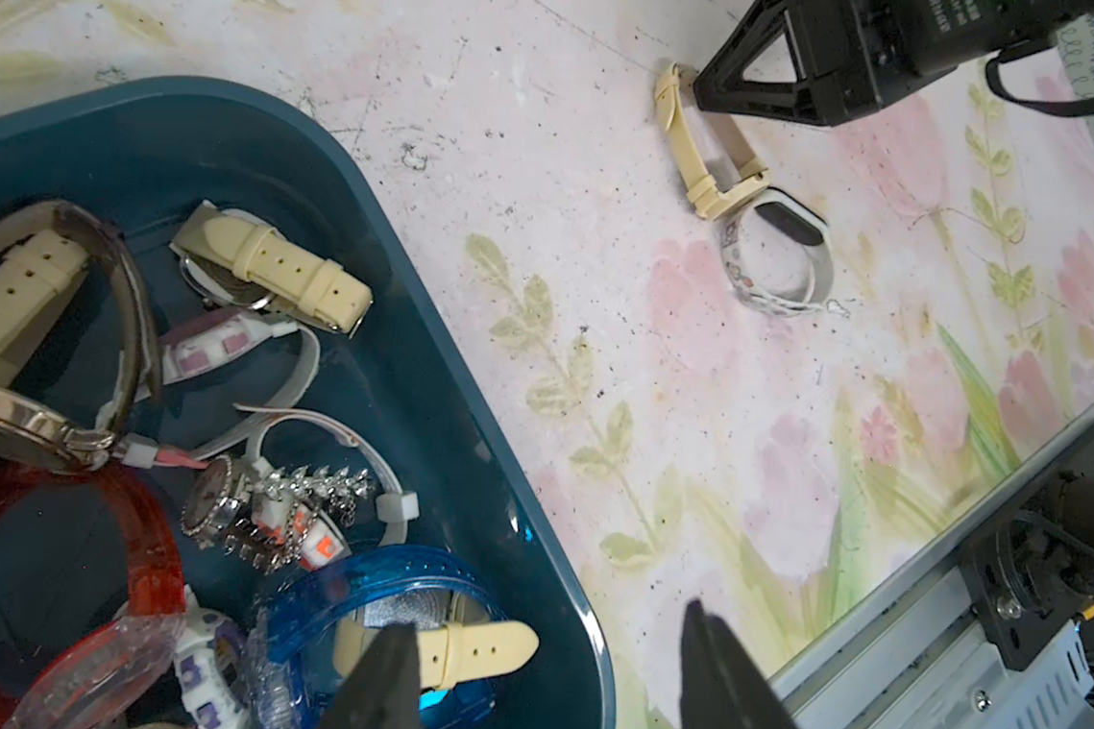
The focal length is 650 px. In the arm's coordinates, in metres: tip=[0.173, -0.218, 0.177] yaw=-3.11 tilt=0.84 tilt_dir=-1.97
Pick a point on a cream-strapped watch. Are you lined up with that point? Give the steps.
Cream-strapped watch: pixel (242, 249)
Going straight down, the gripper lands at: (385, 566)
Error right in the image ≈ -0.051 m
Error up in the image ≈ 0.092 m
Image right, in the arm's axes = (cos(yaw), sin(yaw)) = (cos(-3.11), sin(-3.11)) = (-1.000, -0.032)
Image up, in the arm's axes = (-sin(yaw), cos(yaw)) = (0.032, -1.000)
Move = error right × image right + error up × image up = -0.051 × (-1.000, -0.032) + 0.092 × (0.032, -1.000) = (0.054, -0.090) m
Goal = tip + move = (0.173, -0.218) + (0.054, -0.090) = (0.227, -0.308) m
Length of the move = √(0.054² + (-0.090)²) = 0.105 m
Lined up (within 0.02 m)? 0.105 ≥ 0.02, so no
